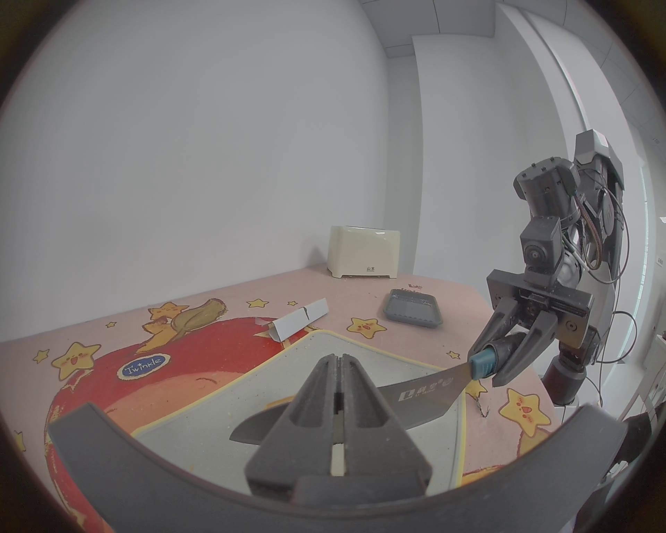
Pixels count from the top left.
Query: Tell me the distance between the camera and pixel x=344, y=254.
a. 54.1 cm b. 115.2 cm c. 25.4 cm
Result: a. 54.1 cm
Query: Tell me the distance between the camera and pixel x=248, y=196.
a. 58.5 cm b. 28.7 cm c. 40.9 cm d. 20.1 cm
Result: c. 40.9 cm
Query: Tell me the distance between the camera and pixel x=229, y=246.
a. 61.1 cm b. 24.4 cm c. 38.6 cm
Result: c. 38.6 cm
